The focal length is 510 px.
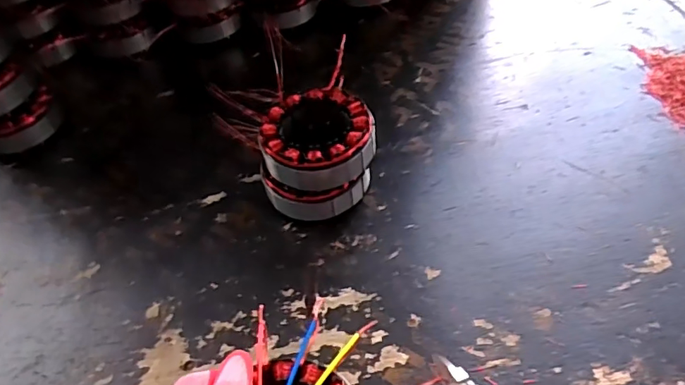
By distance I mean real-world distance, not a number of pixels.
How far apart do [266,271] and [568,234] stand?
0.230 meters

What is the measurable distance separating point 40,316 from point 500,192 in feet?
1.212

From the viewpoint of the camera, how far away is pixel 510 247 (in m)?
0.382

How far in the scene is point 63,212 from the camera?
0.452 metres

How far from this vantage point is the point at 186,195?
45.2cm

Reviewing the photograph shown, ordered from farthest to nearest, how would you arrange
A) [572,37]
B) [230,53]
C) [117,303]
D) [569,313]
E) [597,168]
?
[230,53] > [572,37] > [597,168] > [117,303] > [569,313]

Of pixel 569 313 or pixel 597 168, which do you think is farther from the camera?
pixel 597 168

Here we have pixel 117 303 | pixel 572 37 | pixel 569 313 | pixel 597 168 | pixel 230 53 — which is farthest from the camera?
pixel 230 53

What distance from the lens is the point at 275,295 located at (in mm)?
377

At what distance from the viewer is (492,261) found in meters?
0.378

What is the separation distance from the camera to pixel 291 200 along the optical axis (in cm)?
40.2

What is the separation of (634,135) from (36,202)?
0.540 m

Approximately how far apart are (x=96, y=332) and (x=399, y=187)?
10.32 inches

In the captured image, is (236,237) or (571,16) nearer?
(236,237)

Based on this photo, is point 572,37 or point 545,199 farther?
point 572,37

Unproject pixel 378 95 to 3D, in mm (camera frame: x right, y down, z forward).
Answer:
(36, -98, 513)

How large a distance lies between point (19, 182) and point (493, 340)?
0.446 metres

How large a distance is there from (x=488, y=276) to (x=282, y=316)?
6.02 inches

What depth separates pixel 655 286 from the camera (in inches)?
13.85

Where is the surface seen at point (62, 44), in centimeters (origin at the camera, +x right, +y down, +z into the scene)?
(-32.6, -17.2, 59.1)

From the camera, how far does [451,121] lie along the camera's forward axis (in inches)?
19.01

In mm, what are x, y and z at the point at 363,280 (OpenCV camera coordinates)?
(16, 66, 380)

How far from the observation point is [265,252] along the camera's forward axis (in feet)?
1.324
